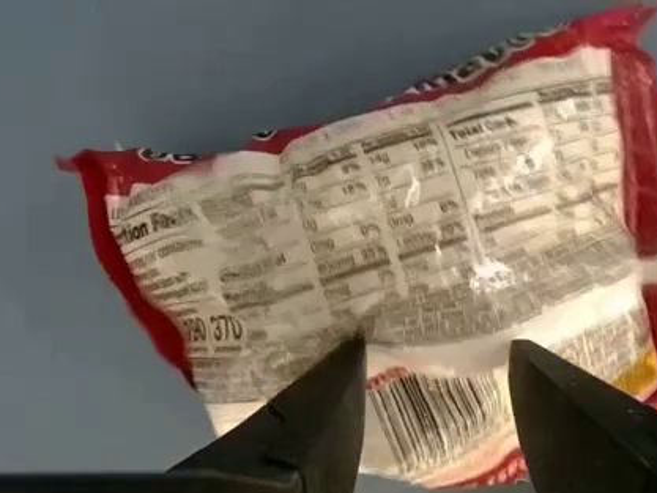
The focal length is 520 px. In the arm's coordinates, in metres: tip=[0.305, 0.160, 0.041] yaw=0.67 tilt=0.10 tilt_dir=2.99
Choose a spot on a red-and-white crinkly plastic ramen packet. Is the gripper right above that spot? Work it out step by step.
Red-and-white crinkly plastic ramen packet: at (404, 268)
Where the gripper would land: (448, 369)
Offset right in the picture ≈ -0.009 m
Offset up in the picture ≈ 0.022 m
Picture right, in the arm's axes = (cos(yaw), sin(yaw)) = (cos(0.67), sin(0.67)) = (0.784, 0.621)
Picture up, in the arm's axes = (-sin(yaw), cos(yaw)) = (-0.621, 0.784)
Move = offset right × picture right + offset up × picture up = -0.009 × (0.784, 0.621) + 0.022 × (-0.621, 0.784) = (-0.021, 0.012) m
New position = tip + move = (0.305, 0.160) + (-0.021, 0.012) = (0.284, 0.172) m
Distance to move = √((-0.021)² + 0.012²) = 0.024 m
Lined up (within 0.02 m)? 0.024 ≥ 0.02, so no
